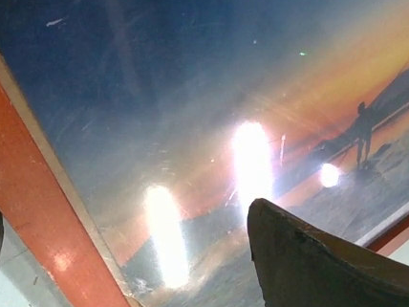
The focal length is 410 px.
- What's the distance from my viewpoint to the spot at (x=68, y=256)? Tell me briefly.
- Close to 0.163 m.
- Which is nearer in depth, the spot at (x=347, y=102) or the spot at (x=375, y=275)? Tell me briefly.
- The spot at (x=375, y=275) is the nearer one.
- Which is at a greater distance from the camera, the spot at (x=346, y=110) or the spot at (x=83, y=20)? Tell me briefly.
- I'd go with the spot at (x=346, y=110).
- Guess how far the spot at (x=375, y=74) is from the lens. Tell me briefly.
- Looks like 0.233 m.
- For this image, determine the depth of the spot at (x=360, y=27). Tell me briefly.
- Approximately 0.209 m.
- what is distance between the spot at (x=375, y=275) and the spot at (x=68, y=256)
Tell me briefly.
- Estimated: 0.119 m.
- need distance the spot at (x=83, y=20) to the spot at (x=347, y=102)
Tell me briefly.
- roughly 0.153 m
